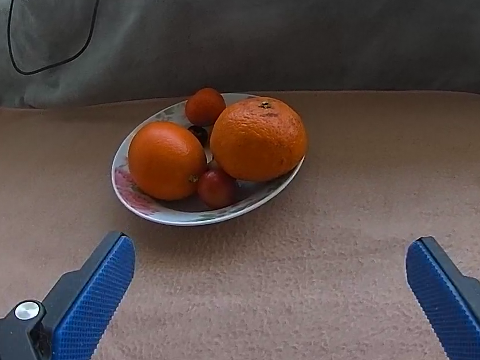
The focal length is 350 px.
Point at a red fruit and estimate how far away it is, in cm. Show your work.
Location: (215, 185)
Endpoints: (197, 189), (236, 189)
Size in pixels = 236 - 197 = 39 px
Actual size ≈ 3.1 cm
Depth = focal length × actual size / size in pixels = 350 × 3.1 / 39 = 27.8 cm
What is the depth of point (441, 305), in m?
0.08
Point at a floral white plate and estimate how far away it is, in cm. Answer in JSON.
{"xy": [190, 211], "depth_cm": 27.7}
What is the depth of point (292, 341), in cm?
19.2
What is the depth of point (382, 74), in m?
0.38
